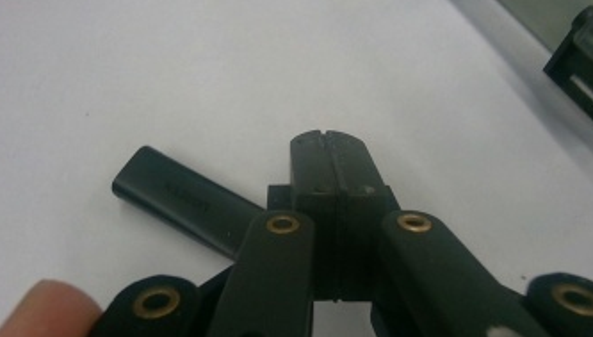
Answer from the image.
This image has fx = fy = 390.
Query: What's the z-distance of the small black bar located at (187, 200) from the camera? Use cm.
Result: approx. 11.1 centimeters
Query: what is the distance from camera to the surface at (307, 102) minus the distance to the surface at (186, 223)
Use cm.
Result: approx. 2.3 centimeters
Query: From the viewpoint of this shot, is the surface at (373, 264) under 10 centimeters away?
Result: yes
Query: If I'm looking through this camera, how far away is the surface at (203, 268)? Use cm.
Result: approx. 10.7 centimeters
